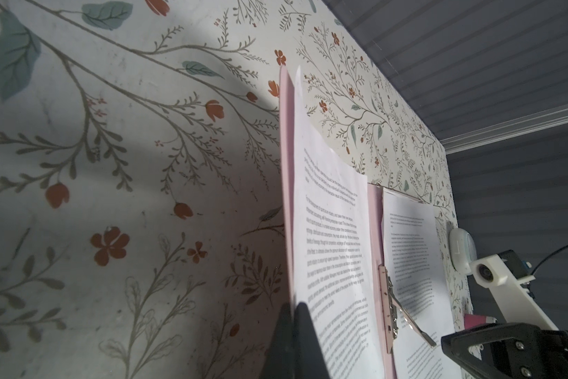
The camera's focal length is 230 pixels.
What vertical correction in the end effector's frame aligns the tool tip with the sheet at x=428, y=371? 11.7 inches down.
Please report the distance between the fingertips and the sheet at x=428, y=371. 14.9 inches.
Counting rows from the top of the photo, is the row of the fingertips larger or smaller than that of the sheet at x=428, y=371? Smaller.
